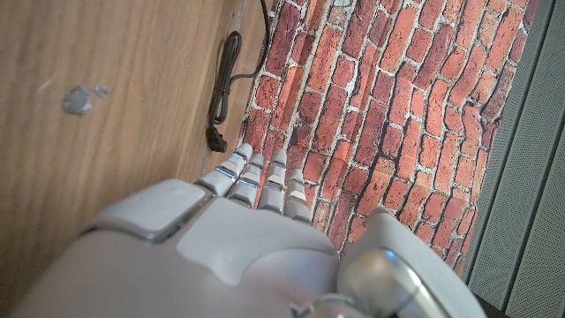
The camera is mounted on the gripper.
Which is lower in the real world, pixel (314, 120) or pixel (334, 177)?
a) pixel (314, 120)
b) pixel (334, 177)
a
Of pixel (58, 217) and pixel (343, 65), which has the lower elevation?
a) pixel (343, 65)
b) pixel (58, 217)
b
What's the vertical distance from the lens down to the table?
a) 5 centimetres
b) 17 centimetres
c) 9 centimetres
c
